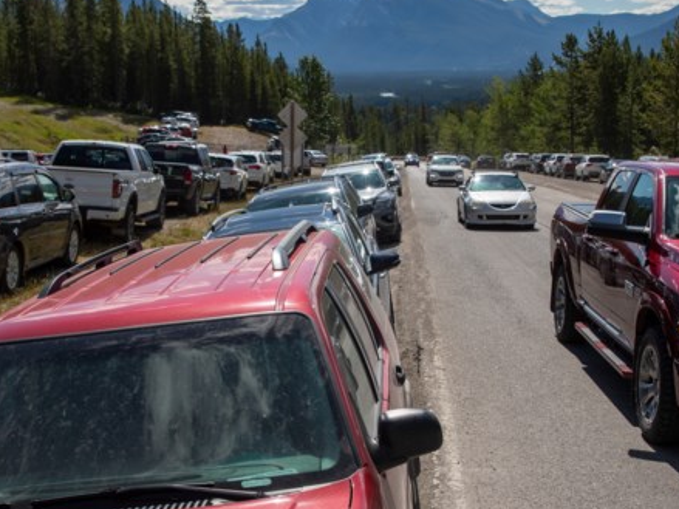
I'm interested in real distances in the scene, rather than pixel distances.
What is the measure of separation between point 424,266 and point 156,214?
752 cm

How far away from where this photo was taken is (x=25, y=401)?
3277 millimetres

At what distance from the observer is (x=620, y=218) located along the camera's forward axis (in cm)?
797

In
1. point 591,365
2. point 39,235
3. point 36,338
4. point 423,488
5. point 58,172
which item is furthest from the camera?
point 58,172

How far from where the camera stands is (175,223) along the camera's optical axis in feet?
81.3

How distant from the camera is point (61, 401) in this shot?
3251mm

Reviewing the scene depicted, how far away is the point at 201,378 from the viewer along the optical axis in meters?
3.25

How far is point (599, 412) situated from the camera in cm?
786

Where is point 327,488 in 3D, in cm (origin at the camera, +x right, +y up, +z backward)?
(-4, -71, -294)

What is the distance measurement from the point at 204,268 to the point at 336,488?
1.55m

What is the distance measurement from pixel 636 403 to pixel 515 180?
19.6m

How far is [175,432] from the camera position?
3.14 m

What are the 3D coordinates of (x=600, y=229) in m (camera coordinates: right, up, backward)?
(2.10, 0.20, -8.00)

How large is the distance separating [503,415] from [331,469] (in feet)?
16.3

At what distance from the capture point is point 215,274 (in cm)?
403

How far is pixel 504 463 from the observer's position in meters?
6.63

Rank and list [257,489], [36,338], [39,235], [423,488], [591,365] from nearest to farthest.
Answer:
1. [257,489]
2. [36,338]
3. [423,488]
4. [591,365]
5. [39,235]

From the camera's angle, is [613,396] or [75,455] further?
[613,396]

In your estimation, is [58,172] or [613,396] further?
[58,172]

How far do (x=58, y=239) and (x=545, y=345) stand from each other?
821 cm

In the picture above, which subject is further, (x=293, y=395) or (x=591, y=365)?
(x=591, y=365)

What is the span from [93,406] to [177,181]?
24289mm

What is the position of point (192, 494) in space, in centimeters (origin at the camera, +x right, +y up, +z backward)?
(-45, -73, -290)
